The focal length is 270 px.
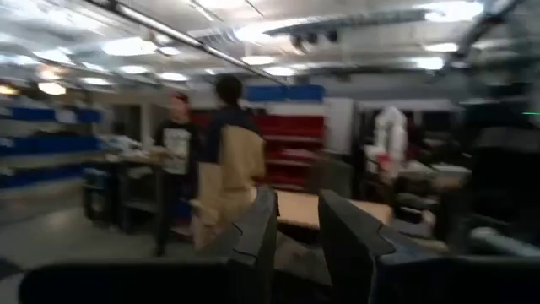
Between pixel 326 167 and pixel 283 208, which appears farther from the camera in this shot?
pixel 326 167

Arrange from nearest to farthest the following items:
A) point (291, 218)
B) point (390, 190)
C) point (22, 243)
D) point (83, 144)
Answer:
point (291, 218)
point (390, 190)
point (22, 243)
point (83, 144)

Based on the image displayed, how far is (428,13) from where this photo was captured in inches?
121.34

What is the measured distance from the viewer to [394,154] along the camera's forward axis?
248.2 cm

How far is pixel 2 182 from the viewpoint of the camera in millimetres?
3252

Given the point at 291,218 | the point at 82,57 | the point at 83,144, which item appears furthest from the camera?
the point at 82,57

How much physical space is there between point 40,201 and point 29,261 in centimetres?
141.3

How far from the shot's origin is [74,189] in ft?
12.543

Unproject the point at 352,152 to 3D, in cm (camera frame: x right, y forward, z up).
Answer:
(109.0, 370.4, 3.1)

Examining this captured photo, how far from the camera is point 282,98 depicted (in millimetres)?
3982

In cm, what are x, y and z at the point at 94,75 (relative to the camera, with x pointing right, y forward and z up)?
(-298.3, 455.8, 133.3)

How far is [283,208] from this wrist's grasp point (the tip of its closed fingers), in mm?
2120

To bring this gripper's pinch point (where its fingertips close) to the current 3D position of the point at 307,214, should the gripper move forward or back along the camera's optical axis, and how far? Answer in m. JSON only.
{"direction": "forward", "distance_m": 1.928}

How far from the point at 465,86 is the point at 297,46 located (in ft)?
8.307

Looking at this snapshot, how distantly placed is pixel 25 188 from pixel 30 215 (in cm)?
34.7

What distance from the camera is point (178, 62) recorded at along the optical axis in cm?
474.7

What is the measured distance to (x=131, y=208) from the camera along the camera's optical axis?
10.616 ft

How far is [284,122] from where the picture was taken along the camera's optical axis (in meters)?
3.720

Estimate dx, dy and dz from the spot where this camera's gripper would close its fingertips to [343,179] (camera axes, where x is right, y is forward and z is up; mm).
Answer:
(675, 2494, -216)

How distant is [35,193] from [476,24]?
5529 millimetres

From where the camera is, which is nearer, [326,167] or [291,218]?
[291,218]

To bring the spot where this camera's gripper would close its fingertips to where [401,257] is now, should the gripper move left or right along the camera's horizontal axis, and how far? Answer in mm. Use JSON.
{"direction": "right", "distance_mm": 17}

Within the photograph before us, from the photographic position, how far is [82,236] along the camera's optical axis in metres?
2.966

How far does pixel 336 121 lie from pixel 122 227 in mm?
2999

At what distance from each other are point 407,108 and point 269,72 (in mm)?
2203

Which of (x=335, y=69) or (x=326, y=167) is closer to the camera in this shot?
(x=326, y=167)

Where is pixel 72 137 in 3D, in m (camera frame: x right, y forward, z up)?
(-2.818, 3.814, 0.247)
